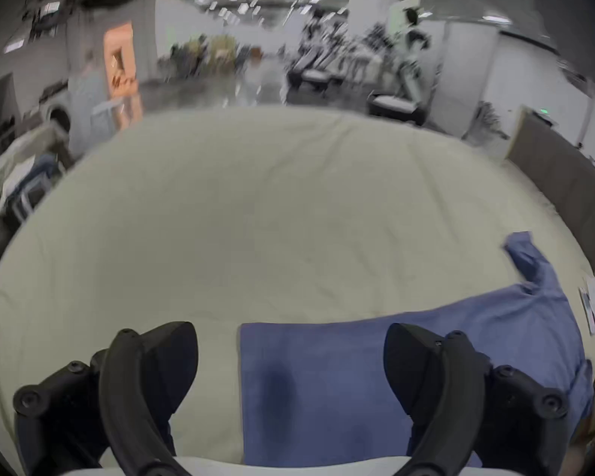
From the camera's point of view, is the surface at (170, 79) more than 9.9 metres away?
No
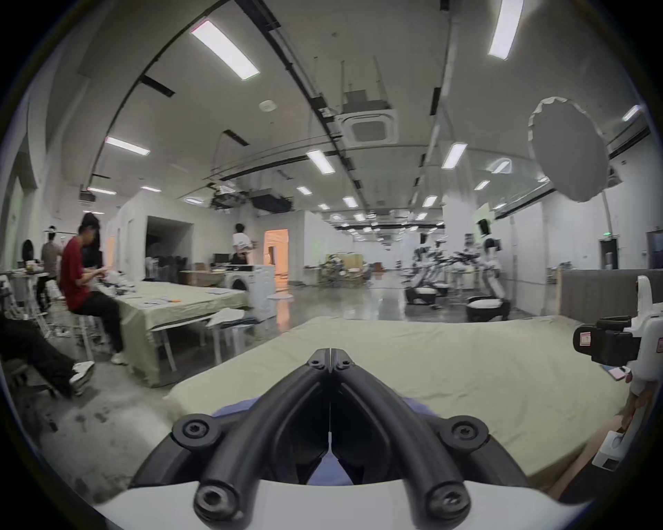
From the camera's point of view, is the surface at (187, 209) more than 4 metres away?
Yes
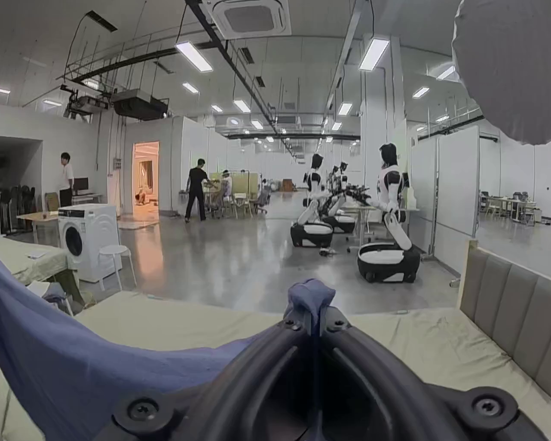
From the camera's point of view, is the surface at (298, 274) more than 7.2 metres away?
No
